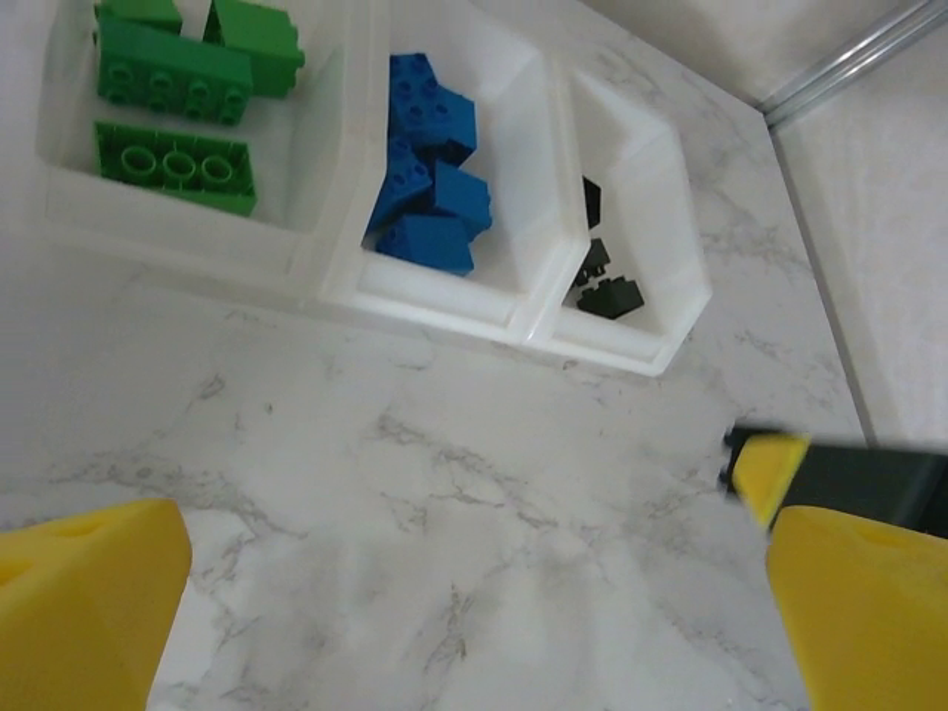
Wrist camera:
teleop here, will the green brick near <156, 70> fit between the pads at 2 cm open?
No.
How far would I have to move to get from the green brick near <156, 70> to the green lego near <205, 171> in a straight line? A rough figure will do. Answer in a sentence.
The direct distance between the green brick near <156, 70> and the green lego near <205, 171> works out to 5 cm.
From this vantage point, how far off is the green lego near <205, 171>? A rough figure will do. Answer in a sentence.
Along the camera's viewing axis, the green lego near <205, 171> is 26 cm out.
